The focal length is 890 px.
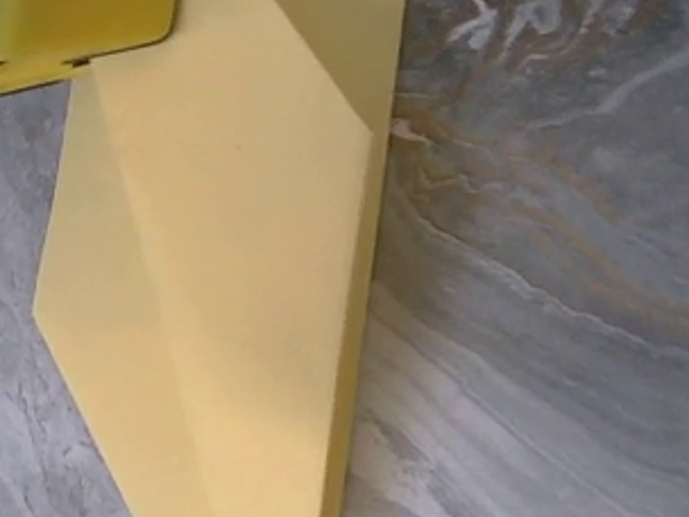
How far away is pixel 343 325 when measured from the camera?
166 mm

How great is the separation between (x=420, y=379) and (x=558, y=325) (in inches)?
1.06

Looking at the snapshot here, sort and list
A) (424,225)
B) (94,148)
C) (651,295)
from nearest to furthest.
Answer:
(651,295), (424,225), (94,148)

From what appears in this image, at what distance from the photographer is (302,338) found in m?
0.170

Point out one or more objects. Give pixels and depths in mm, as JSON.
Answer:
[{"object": "plane", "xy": [234, 266], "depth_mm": 179}]

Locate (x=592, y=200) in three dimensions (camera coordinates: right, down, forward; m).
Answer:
(0.041, -0.010, 0.158)

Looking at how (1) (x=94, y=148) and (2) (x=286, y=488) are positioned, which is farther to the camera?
(1) (x=94, y=148)

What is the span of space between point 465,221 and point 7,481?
0.449ft

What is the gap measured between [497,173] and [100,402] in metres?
0.105

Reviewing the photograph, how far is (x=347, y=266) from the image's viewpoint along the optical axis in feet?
0.544

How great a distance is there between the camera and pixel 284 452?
172 millimetres

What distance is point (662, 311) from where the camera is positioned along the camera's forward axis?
5.93 inches

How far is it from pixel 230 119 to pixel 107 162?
5.3 cm

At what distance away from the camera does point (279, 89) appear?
0.172m

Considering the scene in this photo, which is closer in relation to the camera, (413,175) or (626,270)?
(626,270)

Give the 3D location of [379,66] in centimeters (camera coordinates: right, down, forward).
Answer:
(0.6, -3.8, 18.0)

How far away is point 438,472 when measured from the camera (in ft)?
0.538

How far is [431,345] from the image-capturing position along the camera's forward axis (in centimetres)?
16.8
